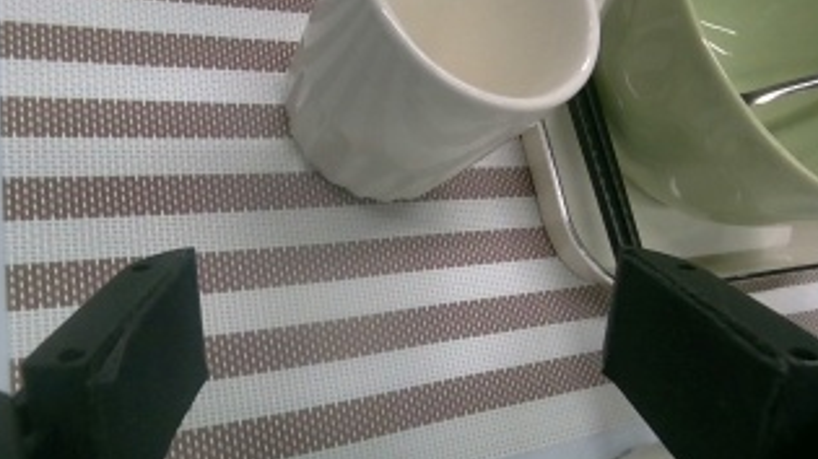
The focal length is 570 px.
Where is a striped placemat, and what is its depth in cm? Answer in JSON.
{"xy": [406, 320], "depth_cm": 17.0}
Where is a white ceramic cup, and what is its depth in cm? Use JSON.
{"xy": [447, 47], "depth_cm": 16.8}
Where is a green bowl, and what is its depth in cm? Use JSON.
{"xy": [741, 11], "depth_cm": 22.1}
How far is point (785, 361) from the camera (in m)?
0.066
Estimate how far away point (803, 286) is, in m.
0.243
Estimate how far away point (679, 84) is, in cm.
15.6
